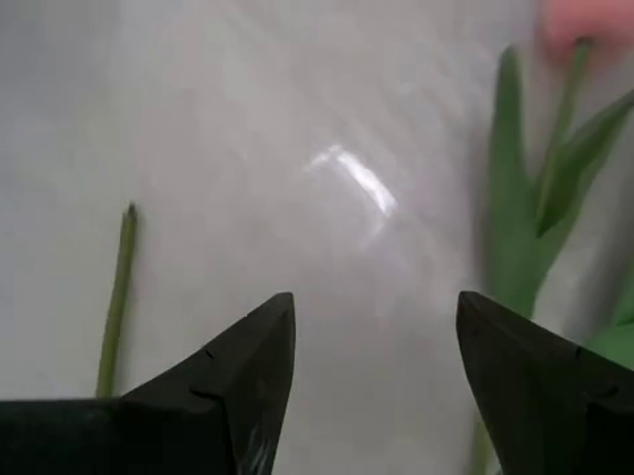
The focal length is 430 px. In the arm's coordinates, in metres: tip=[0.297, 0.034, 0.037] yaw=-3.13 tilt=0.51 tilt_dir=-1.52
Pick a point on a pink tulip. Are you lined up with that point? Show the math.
Pink tulip: at (596, 24)
Spot straight below the gripper: (370, 309)
Offset right in the image ~ 0.073 m
Offset up in the image ~ 0.092 m
Image right, in the arm's axes = (cos(yaw), sin(yaw)) = (cos(-3.13), sin(-3.13)) = (-1.000, -0.012)
Image up, in the arm's axes = (-sin(yaw), cos(yaw)) = (0.012, -1.000)
Move = offset right * image right + offset up * image up = 0.073 * (-1.000, -0.012) + 0.092 * (0.012, -1.000) = (-0.072, -0.093) m
Target = tip + move = (0.297, 0.034) + (-0.072, -0.093) = (0.225, -0.059) m
Distance to move = sqrt((-0.072)**2 + (-0.093)**2) = 0.118 m
Lined up (within 0.02 m)? 0.118 >= 0.02, so no
